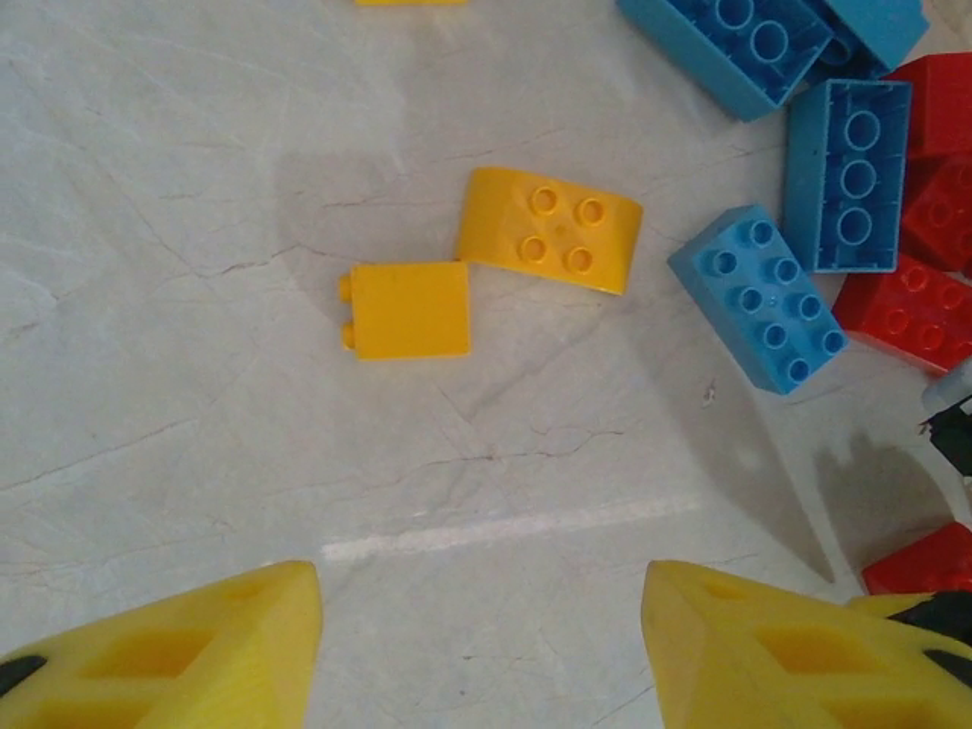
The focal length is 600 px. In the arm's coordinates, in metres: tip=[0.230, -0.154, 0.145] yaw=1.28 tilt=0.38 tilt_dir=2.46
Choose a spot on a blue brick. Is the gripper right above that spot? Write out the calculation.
Blue brick: at (764, 307)
Where the gripper would land: (427, 425)
Error right in the picture ≈ 0.117 m
Error up in the picture ≈ 0.041 m
Picture right, in the arm's axes = (cos(yaw), sin(yaw)) = (cos(1.28), sin(1.28)) = (0.287, 0.958)
Picture up, in the arm's axes = (-sin(yaw), cos(yaw)) = (-0.958, 0.287)
Move = error right × picture right + error up × picture up = 0.117 × (0.287, 0.958) + 0.041 × (-0.958, 0.287) = (-0.006, 0.124) m
Target = tip + move = (0.230, -0.154) + (-0.006, 0.124) = (0.224, -0.030) m
Distance to move = √((-0.006)² + 0.124²) = 0.124 m
Lined up (within 0.02 m)? 0.124 ≥ 0.02, so no
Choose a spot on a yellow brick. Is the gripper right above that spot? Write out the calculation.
Yellow brick: at (410, 307)
Where the gripper would land: (427, 425)
Error right in the picture ≈ -0.007 m
Error up in the picture ≈ 0.043 m
Picture right, in the arm's axes = (cos(yaw), sin(yaw)) = (cos(1.28), sin(1.28)) = (0.287, 0.958)
Picture up, in the arm's axes = (-sin(yaw), cos(yaw)) = (-0.958, 0.287)
Move = error right × picture right + error up × picture up = -0.007 × (0.287, 0.958) + 0.043 × (-0.958, 0.287) = (-0.043, 0.006) m
Target = tip + move = (0.230, -0.154) + (-0.043, 0.006) = (0.187, -0.148) m
Distance to move = √((-0.043)² + 0.006²) = 0.043 m
Lined up (within 0.02 m)? 0.043 ≥ 0.02, so no
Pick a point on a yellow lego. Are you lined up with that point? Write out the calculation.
Yellow lego: at (527, 224)
Where the gripper would land: (427, 425)
Error right in the picture ≈ 0.032 m
Error up in the picture ≈ 0.070 m
Picture right, in the arm's axes = (cos(yaw), sin(yaw)) = (cos(1.28), sin(1.28)) = (0.287, 0.958)
Picture up, in the arm's axes = (-sin(yaw), cos(yaw)) = (-0.958, 0.287)
Move = error right × picture right + error up × picture up = 0.032 × (0.287, 0.958) + 0.070 × (-0.958, 0.287) = (-0.058, 0.051) m
Target = tip + move = (0.230, -0.154) + (-0.058, 0.051) = (0.172, -0.103) m
Distance to move = √((-0.058)² + 0.051²) = 0.077 m
Lined up (within 0.02 m)? 0.077 ≥ 0.02, so no
